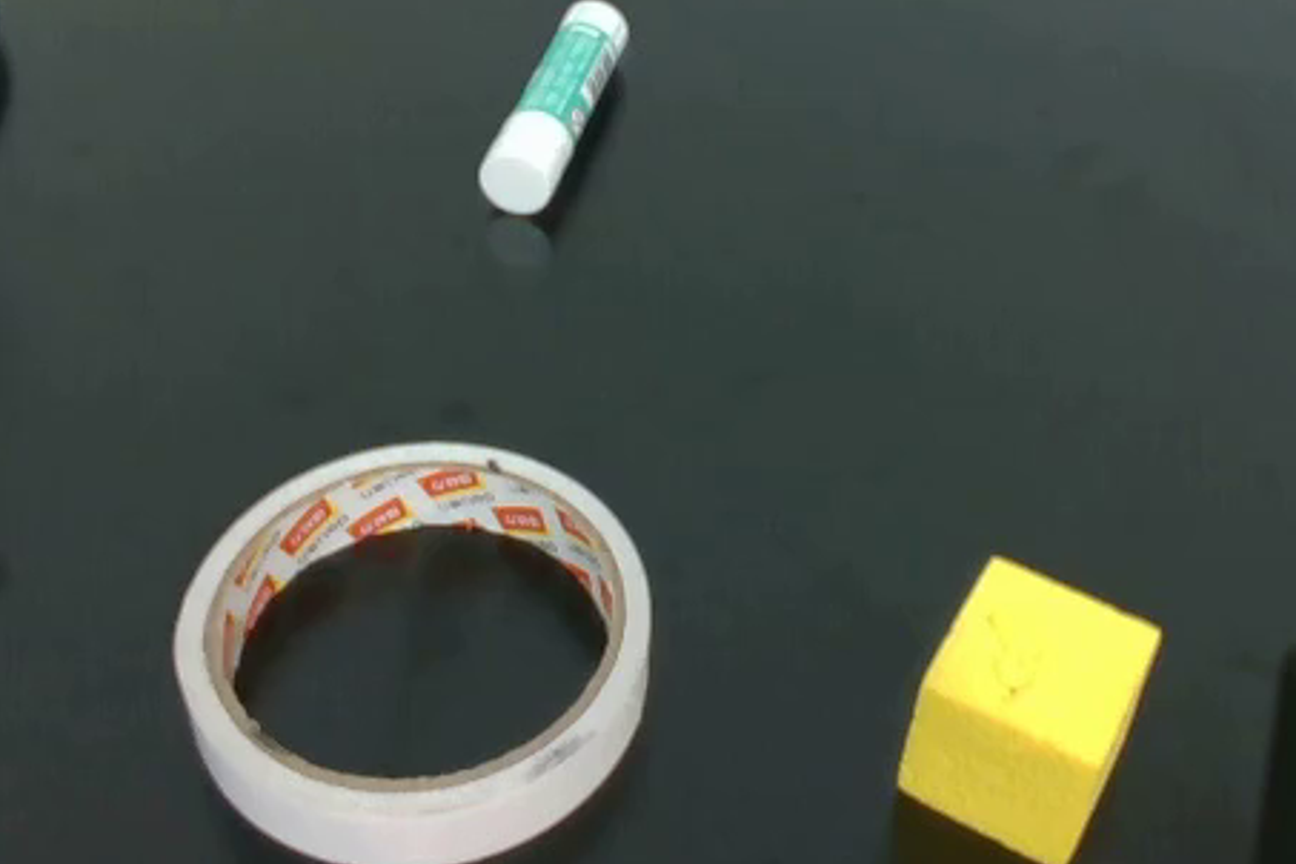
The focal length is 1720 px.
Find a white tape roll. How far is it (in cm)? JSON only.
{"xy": [356, 819], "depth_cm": 33.3}
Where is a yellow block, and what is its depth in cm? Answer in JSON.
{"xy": [1037, 676], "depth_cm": 33.4}
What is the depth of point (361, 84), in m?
0.533
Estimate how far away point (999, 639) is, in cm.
34.1
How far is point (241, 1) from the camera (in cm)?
56.5
